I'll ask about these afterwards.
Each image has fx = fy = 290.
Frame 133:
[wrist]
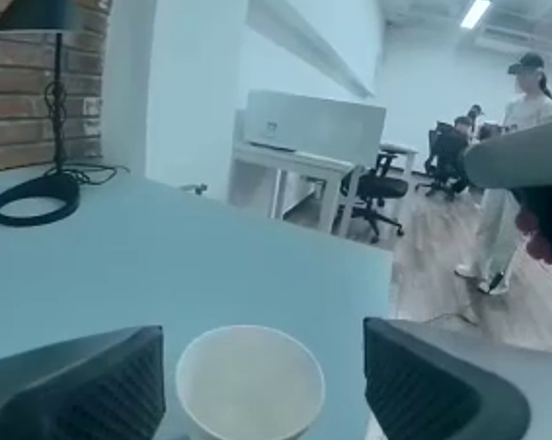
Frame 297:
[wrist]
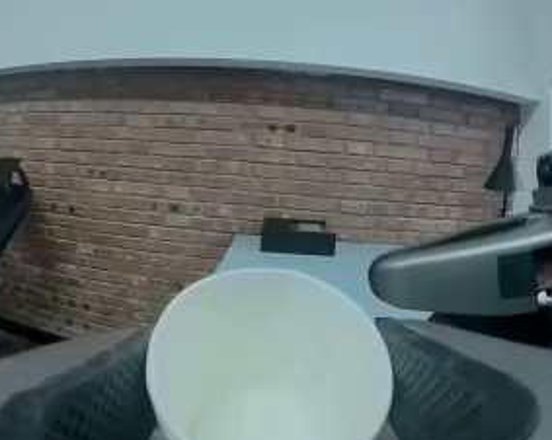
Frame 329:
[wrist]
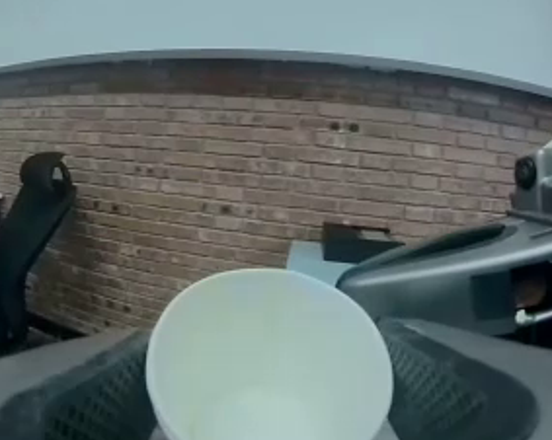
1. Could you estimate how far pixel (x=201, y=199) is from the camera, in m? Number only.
1.13
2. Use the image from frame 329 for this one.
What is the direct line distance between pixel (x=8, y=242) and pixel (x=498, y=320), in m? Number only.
1.39
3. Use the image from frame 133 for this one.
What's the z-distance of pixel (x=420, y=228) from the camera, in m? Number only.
2.85
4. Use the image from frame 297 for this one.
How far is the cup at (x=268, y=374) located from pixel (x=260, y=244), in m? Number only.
0.88
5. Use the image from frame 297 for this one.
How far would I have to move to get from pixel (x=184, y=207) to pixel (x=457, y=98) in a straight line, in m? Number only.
1.24
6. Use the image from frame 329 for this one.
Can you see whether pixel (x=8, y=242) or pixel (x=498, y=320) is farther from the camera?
pixel (x=8, y=242)
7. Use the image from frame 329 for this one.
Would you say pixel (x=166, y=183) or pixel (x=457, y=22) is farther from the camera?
pixel (x=166, y=183)
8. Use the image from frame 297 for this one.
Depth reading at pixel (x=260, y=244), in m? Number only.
0.98
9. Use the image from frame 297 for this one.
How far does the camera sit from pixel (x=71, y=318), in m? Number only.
1.27
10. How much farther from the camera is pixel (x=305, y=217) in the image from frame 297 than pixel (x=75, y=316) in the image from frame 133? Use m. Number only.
0.93
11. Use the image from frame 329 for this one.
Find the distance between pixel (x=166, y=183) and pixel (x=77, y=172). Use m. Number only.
0.47
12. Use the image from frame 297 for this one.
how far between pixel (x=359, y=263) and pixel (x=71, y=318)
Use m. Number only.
1.37
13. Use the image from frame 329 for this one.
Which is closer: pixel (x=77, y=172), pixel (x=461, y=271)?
pixel (x=461, y=271)
